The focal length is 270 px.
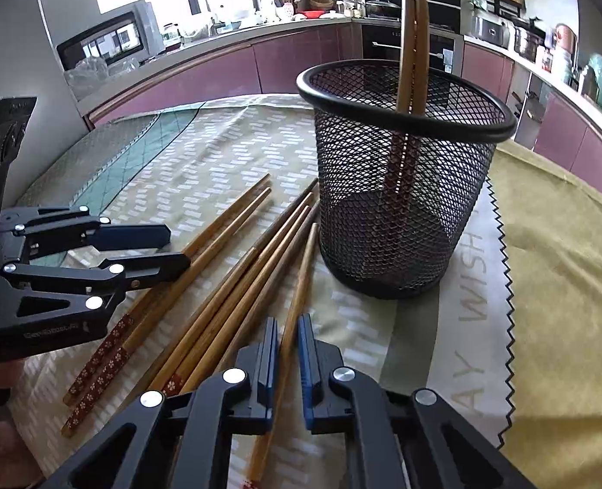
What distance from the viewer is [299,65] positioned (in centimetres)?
123.4

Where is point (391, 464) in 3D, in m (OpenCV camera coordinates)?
(0.022, 0.049, 0.042)

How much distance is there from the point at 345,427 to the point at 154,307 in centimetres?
12.4

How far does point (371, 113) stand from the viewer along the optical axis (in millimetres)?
66

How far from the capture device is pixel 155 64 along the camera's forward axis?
544 mm

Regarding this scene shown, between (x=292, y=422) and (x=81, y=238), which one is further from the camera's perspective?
(x=81, y=238)

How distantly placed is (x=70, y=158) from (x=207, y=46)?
0.631 m

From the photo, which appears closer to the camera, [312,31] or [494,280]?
[494,280]

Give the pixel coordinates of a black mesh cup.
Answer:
(392, 203)

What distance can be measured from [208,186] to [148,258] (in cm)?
9.9

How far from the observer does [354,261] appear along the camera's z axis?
0.423 ft

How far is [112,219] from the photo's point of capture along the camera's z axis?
0.669 ft

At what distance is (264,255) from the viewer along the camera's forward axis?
155 millimetres

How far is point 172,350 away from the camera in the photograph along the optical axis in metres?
0.120

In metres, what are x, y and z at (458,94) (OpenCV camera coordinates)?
(0.077, -0.074, 0.098)

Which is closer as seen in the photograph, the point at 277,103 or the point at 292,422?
the point at 292,422

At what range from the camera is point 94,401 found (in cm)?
10.0

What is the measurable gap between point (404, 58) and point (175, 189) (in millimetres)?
206
